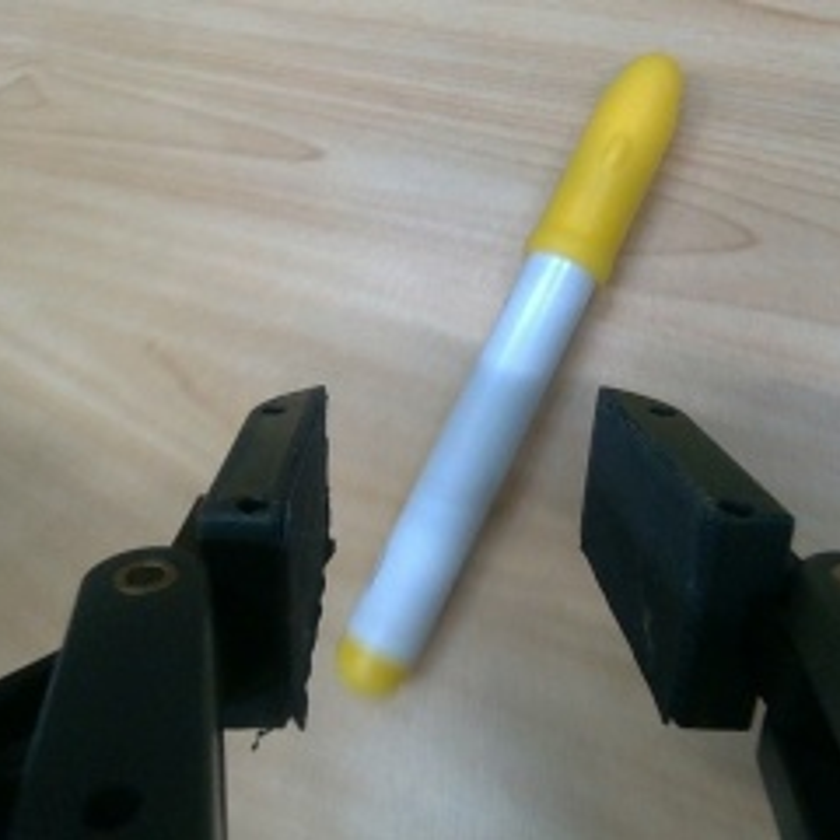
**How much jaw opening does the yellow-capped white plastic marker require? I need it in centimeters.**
1.3

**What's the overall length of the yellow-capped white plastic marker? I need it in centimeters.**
13.2

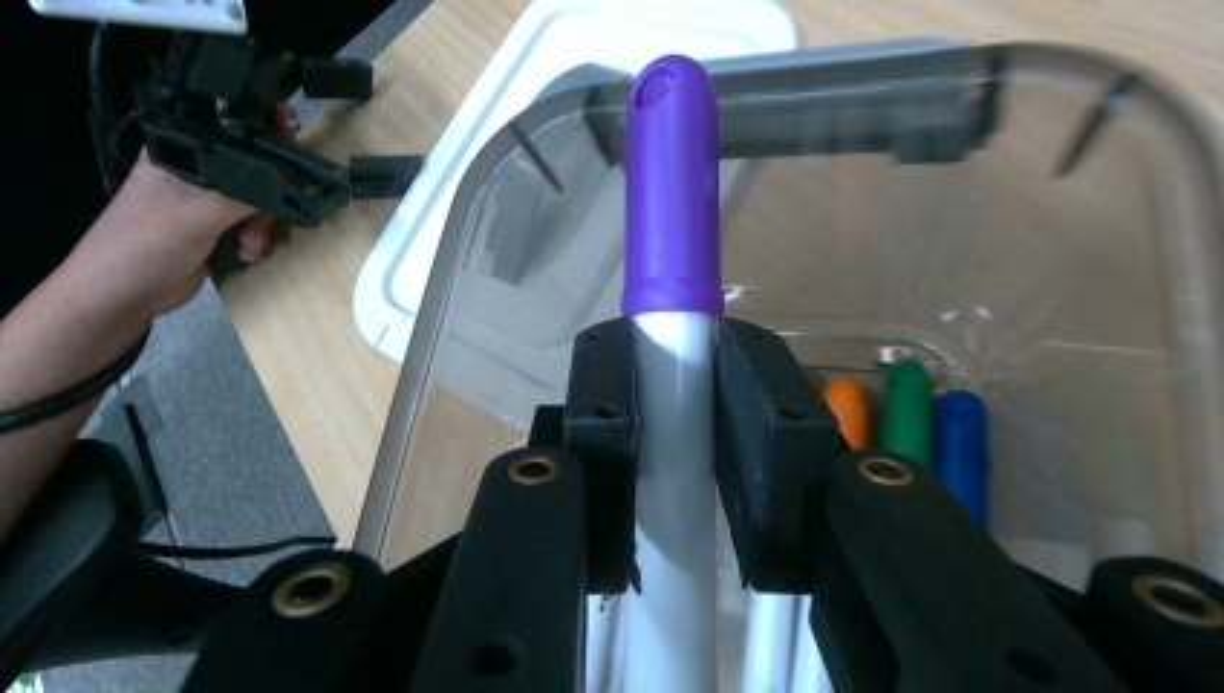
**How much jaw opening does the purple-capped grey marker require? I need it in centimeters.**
1.6

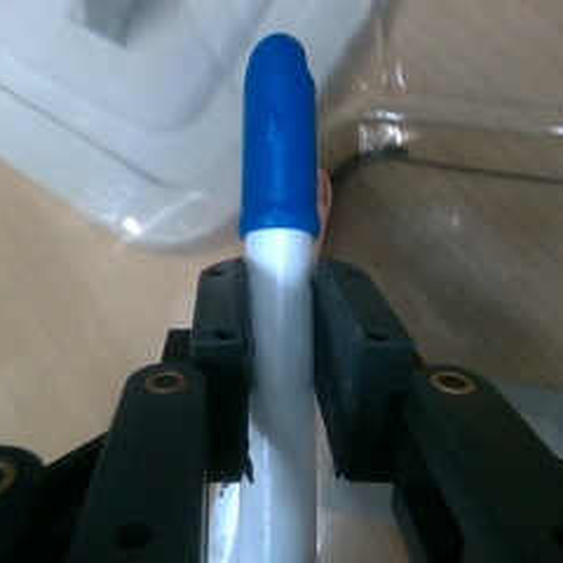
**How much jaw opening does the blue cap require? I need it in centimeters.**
1.6

